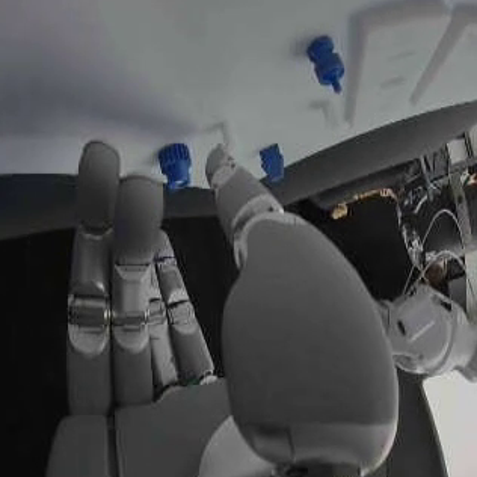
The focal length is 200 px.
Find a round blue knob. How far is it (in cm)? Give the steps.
Location: (174, 159)
Endpoints: (160, 166), (189, 166)
Apparent size = 189 - 160 = 29 px
True size ≈ 1.9 cm
Depth = focal length × true size / apparent size = 200 × 1.9 / 29 = 13.1 cm
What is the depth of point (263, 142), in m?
0.161
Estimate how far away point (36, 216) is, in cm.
13.8
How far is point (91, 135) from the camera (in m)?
0.084
